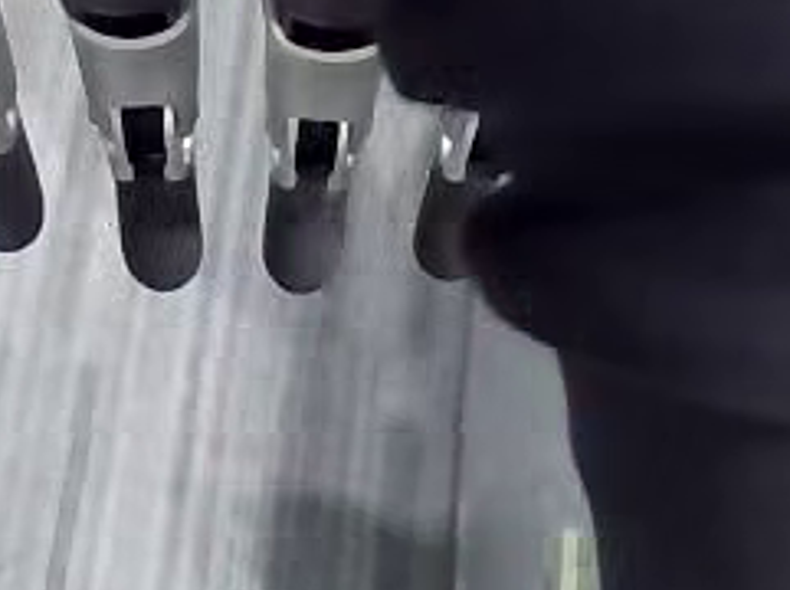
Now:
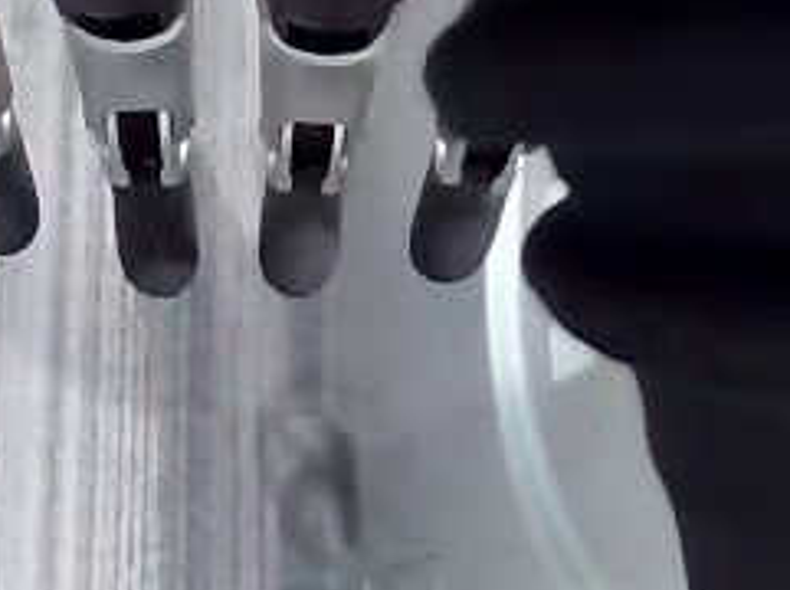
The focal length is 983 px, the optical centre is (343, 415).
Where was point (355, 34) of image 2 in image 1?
on the gripper
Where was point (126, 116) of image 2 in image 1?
on the gripper
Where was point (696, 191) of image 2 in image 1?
on the gripper
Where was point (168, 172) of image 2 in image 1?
on the gripper
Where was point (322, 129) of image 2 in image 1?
on the gripper
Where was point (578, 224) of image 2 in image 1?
on the gripper
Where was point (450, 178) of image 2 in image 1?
on the gripper
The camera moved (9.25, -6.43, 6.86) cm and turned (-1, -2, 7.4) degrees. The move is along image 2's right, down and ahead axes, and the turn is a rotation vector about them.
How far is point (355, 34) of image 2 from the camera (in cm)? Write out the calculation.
Same point in image 1: it moves with the camera, so can't triangulate
Depth by eye ≈ 12.3 cm
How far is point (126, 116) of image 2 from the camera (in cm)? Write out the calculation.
Same point in image 1: it moves with the camera, so can't triangulate
Depth by eye ≈ 15.4 cm
